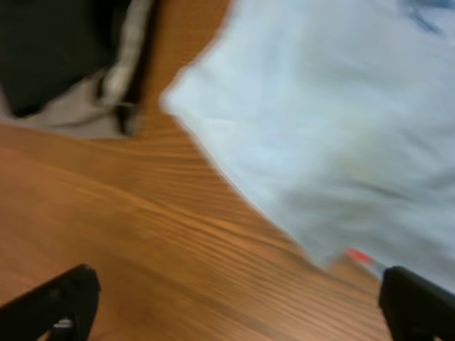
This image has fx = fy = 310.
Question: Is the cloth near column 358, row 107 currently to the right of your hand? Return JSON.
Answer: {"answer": true}

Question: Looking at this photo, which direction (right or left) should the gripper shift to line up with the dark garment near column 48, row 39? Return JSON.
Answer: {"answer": "left"}

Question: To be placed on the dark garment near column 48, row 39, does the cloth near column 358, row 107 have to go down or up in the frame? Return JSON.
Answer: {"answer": "up"}

